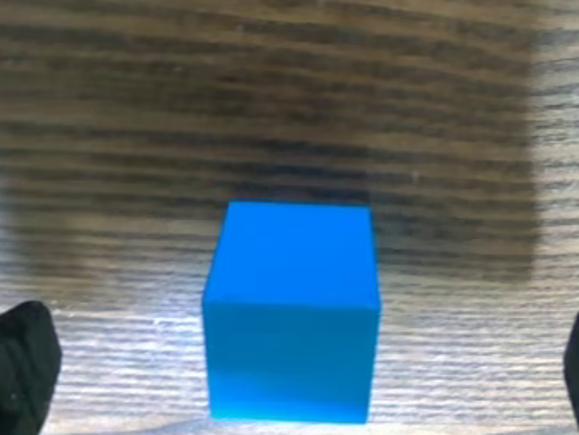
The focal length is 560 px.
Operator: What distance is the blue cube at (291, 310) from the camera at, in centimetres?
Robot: 7.9 cm
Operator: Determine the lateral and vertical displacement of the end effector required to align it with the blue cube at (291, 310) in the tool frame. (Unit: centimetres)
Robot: left 0.2 cm, then up 1.9 cm
